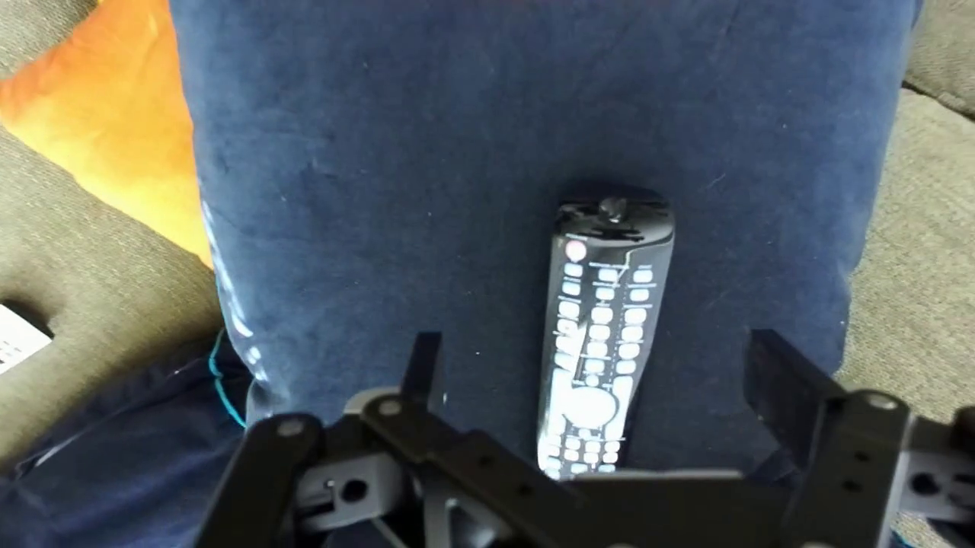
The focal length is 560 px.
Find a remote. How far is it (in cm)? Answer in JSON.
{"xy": [602, 342], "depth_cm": 24.8}
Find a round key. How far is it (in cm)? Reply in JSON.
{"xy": [591, 407], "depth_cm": 27.0}
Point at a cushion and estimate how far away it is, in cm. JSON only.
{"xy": [426, 168], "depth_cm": 24.6}
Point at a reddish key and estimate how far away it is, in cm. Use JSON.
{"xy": [575, 250], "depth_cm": 22.9}
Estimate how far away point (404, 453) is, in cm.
10.1
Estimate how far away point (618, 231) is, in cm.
22.7
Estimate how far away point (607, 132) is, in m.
0.248
